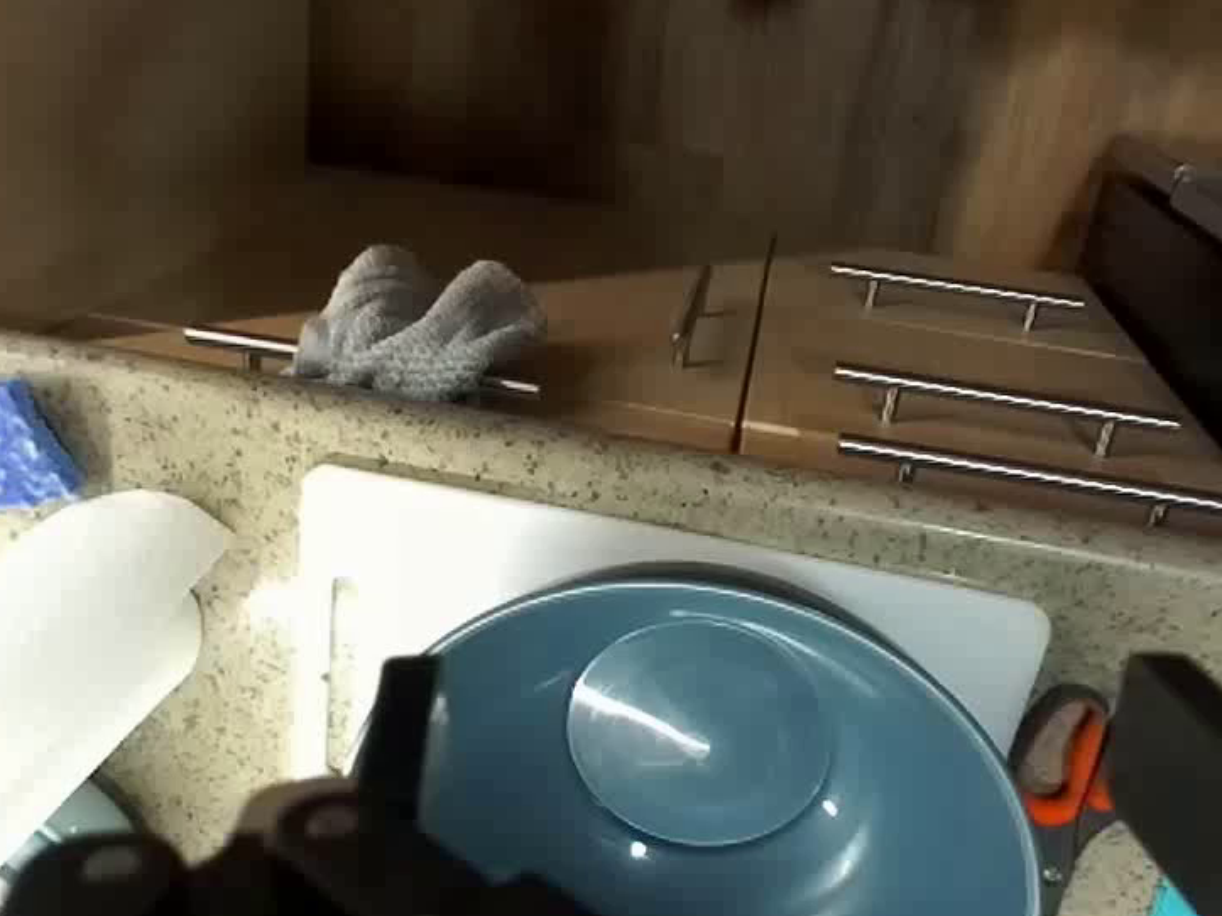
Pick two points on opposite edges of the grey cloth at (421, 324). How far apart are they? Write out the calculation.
Physical size ≈ 11.6 cm
Opposite edges: (323, 309), (530, 342)
Size in the image = √((530 − 323)² + (342 − 309)²) = 210 px
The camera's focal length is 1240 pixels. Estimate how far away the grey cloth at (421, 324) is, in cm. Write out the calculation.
Depth = focal length × physical size ÷ size in the image = 1240 × 11.6 ÷ 210 = 68.5 cm
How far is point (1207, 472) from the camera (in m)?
0.681
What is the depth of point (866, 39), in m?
1.234
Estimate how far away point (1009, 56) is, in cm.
121.7
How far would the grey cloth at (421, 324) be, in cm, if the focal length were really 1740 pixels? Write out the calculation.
Depth = focal length × physical size ÷ size in the image = 1740 × 11.6 ÷ 210 = 96.1 cm
